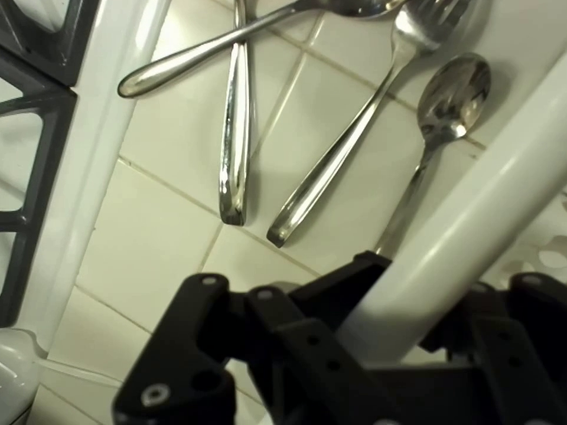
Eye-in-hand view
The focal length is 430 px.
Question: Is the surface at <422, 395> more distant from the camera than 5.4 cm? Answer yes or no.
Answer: Yes.

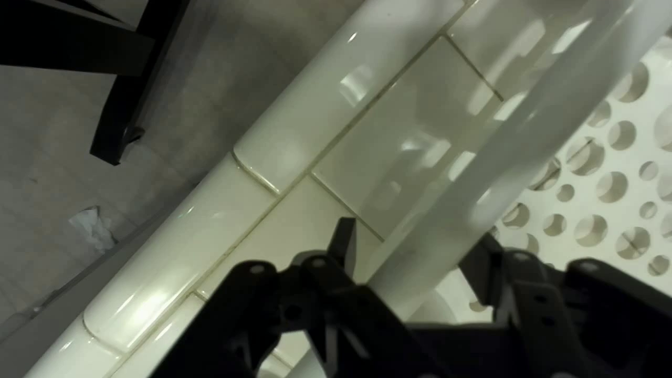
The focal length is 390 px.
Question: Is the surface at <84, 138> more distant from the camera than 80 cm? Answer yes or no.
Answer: Yes.

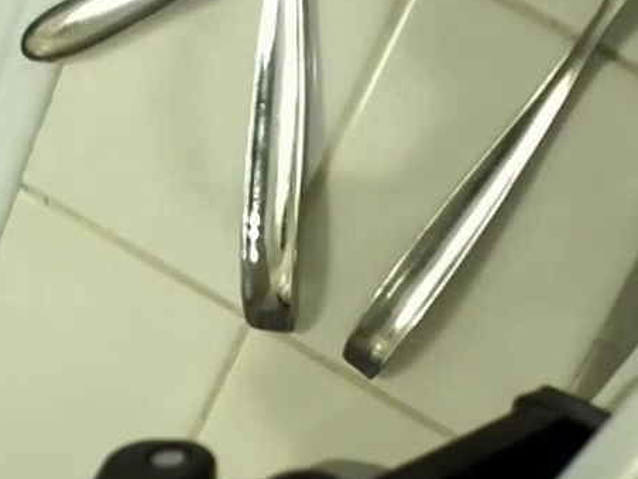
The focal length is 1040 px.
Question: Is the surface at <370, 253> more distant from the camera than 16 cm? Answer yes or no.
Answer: Yes.

